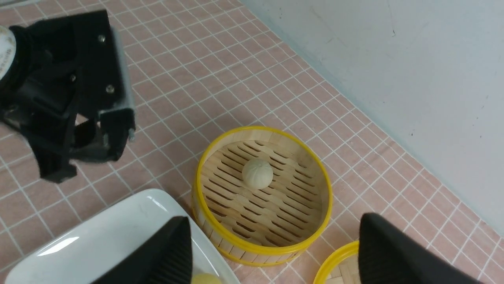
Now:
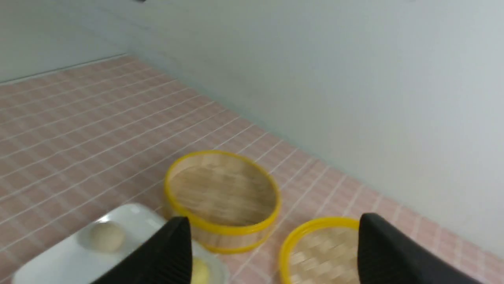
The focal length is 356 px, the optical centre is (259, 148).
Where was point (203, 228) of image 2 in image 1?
[228, 239]
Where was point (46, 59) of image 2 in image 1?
out of view
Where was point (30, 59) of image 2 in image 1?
out of view
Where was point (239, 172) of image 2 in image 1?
[291, 155]
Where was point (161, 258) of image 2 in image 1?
on the gripper
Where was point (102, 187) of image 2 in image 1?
[130, 153]
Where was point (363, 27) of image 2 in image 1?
out of view
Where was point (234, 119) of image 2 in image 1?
[300, 71]
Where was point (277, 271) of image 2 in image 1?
out of view
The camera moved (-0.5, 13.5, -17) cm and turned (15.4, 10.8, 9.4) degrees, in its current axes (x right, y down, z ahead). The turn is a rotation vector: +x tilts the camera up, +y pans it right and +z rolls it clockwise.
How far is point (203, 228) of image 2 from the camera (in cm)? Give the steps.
In image 1: (228, 239)
Lens distortion: small
Corrected for the turn = (228, 239) rotated by (-15.4, -10.8, -9.4) degrees = (177, 367)
Parallax in y = 367 - 228 = 139 px
Pixels from centre = 367 - 148 = 219 px
Depth = (focal length * move down - pixels from centre * move ahead) / parallax = (356 * 13.5 - 219 * (-17)) / 139 = (4806 - (-3723)) / 139 = 8529 / 139 = 61.4 cm
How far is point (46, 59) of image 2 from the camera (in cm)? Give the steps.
In image 1: out of view, so can't triangulate
Depth: about 105.0 cm
